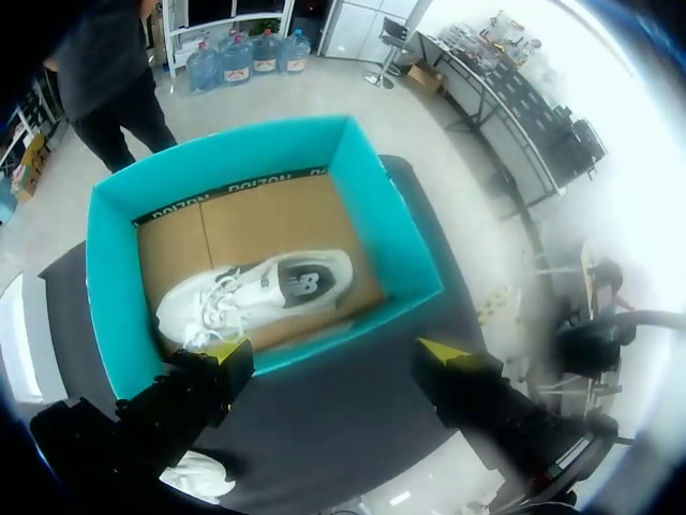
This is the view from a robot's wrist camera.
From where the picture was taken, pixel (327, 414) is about 31.6 cm away.
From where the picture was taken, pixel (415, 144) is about 172.9 cm away.
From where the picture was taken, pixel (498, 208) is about 185.2 cm away.
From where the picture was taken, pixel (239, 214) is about 36.3 cm away.
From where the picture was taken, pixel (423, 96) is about 208.2 cm away.
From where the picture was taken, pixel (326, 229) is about 39.8 cm away.
